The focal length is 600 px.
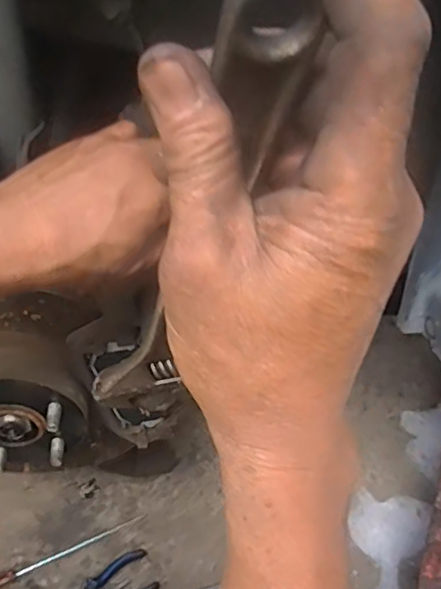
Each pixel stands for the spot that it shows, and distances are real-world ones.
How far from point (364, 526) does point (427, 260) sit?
1.473ft

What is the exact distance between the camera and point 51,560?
80.2 centimetres

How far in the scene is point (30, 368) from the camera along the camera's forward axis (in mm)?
525

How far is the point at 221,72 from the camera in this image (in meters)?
0.180

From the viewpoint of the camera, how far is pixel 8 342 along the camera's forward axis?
20.93 inches

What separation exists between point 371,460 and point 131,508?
0.377 m

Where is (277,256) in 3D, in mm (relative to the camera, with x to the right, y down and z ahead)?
(16, -10, 171)

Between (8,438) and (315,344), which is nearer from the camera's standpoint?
(315,344)

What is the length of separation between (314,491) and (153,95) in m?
0.131

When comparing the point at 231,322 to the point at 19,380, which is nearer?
the point at 231,322

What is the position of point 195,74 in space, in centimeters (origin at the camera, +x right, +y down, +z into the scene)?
(-0.7, -6.1, 17.8)

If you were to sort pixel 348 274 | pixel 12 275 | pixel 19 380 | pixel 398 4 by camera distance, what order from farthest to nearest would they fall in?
pixel 19 380, pixel 12 275, pixel 348 274, pixel 398 4

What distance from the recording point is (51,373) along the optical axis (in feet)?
1.722

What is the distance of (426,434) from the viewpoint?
0.953 m

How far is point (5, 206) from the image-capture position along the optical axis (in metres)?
0.317

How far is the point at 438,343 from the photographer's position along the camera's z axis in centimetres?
60.5

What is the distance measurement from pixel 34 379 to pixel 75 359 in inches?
1.74

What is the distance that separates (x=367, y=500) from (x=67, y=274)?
702 mm

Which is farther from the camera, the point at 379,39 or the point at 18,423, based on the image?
the point at 18,423

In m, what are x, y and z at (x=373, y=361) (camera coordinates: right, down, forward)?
(0.264, 0.119, 1.041)

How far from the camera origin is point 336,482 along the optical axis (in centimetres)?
20.4

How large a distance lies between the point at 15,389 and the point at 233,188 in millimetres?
406

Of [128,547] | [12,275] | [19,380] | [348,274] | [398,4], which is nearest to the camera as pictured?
[398,4]
